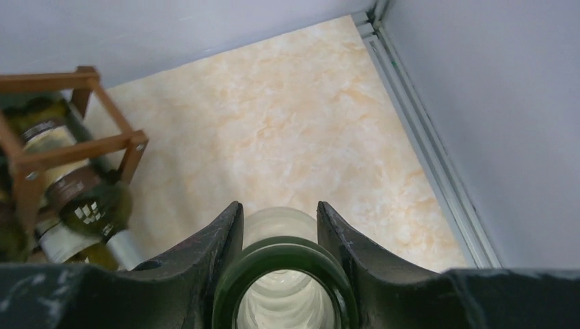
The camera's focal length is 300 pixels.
Which has the lower depth value, the surface at 417,250 or the surface at 1,179?

I'd say the surface at 1,179.

Does the surface at 507,265 or the surface at 306,33 sit farther from the camera?

the surface at 306,33

Need to know if the surface at 224,155 is further from the camera than the surface at 4,152.

Yes

Quick one: depth of the surface at 193,51?

54.4 centimeters, roughly.

